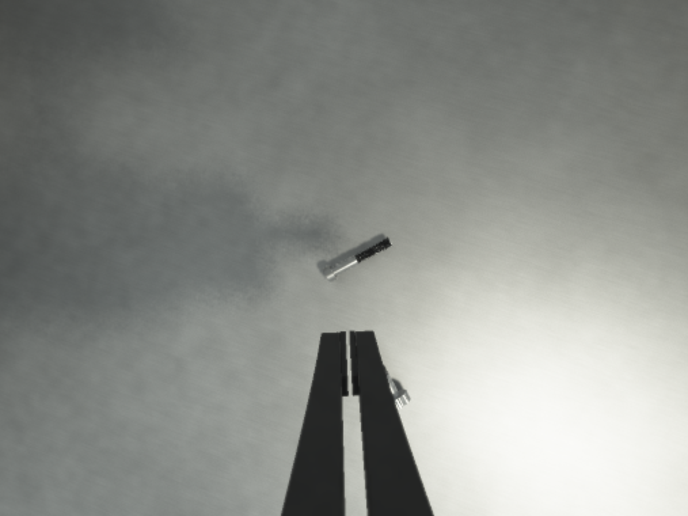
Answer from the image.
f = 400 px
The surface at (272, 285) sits 226 mm from the camera.
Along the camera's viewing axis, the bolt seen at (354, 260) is 216 mm out.
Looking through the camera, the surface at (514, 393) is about 214 mm away.
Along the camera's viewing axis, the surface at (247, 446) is 222 mm out.
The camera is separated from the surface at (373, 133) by 227 mm.
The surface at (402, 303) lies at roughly 220 mm from the camera.
